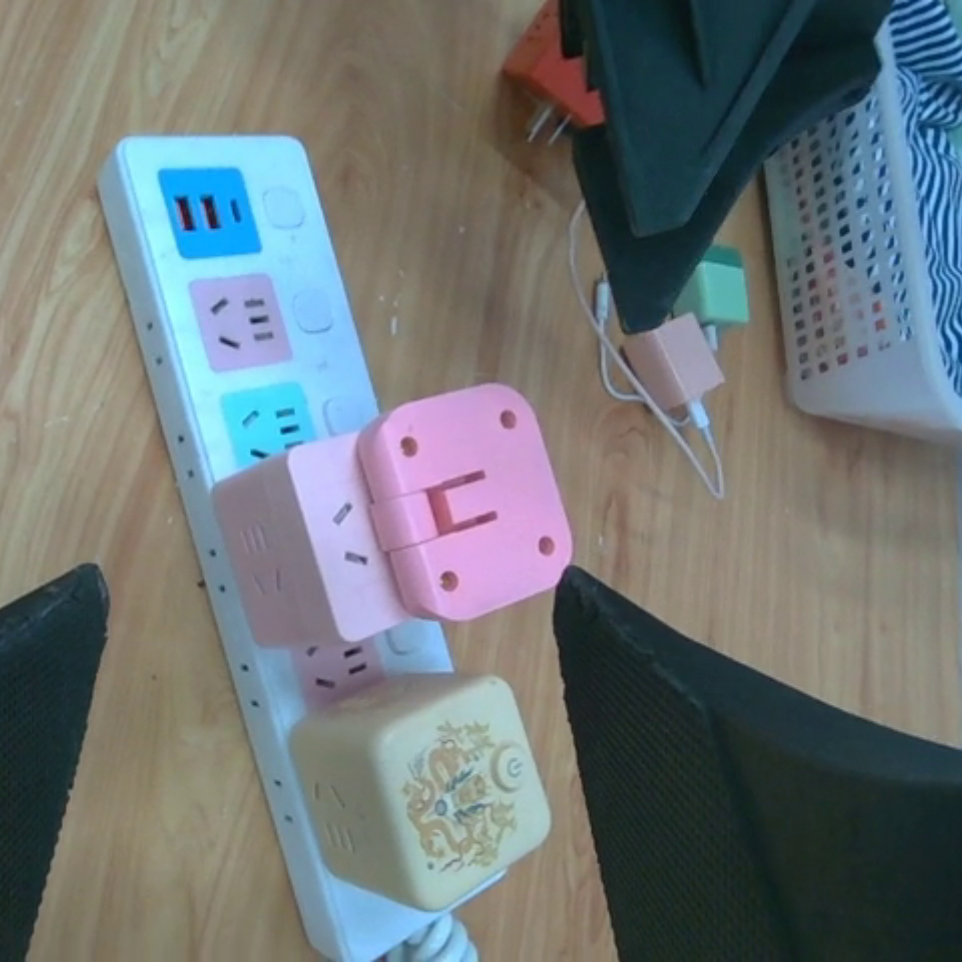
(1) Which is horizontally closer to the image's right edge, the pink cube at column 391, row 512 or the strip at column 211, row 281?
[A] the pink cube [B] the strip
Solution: [A]
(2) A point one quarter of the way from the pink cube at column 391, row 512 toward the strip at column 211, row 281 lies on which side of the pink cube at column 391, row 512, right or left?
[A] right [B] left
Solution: [B]
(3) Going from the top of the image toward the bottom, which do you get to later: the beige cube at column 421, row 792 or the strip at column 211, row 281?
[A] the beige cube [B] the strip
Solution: [A]
